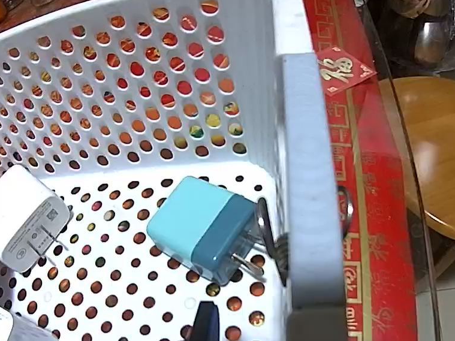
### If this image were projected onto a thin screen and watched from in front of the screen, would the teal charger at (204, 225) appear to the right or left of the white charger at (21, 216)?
Right.

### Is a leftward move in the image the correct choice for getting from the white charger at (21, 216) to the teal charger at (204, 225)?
No.

